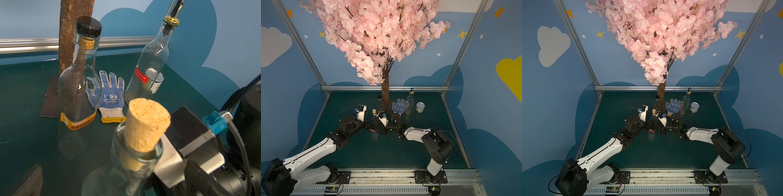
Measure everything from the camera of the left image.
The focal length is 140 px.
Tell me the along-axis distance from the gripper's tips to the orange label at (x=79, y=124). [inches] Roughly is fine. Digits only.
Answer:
4
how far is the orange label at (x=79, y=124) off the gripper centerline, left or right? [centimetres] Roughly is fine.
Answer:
left: 5
